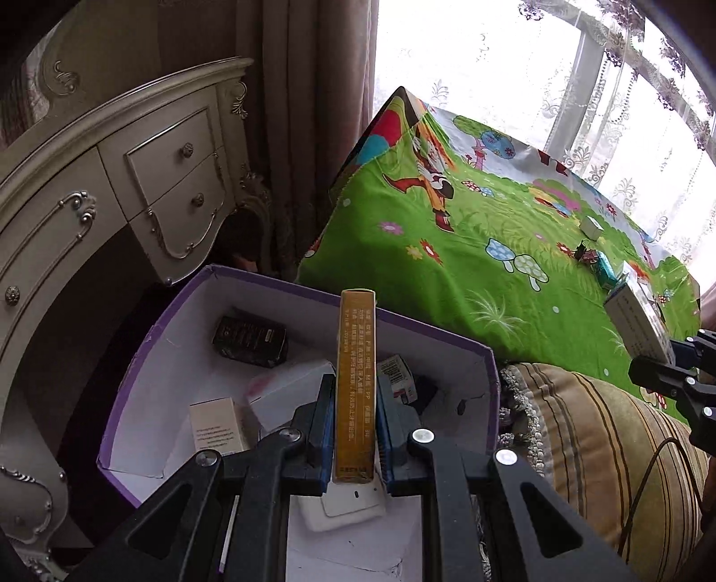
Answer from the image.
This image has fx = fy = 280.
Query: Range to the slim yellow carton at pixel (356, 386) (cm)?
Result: 10 cm
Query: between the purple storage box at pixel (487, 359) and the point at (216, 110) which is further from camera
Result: The point at (216, 110)
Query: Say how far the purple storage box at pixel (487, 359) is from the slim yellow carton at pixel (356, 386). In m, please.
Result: 0.17 m
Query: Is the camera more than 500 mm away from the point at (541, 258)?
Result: Nope
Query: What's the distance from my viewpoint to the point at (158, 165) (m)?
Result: 0.32 m
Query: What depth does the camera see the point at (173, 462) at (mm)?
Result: 234 mm
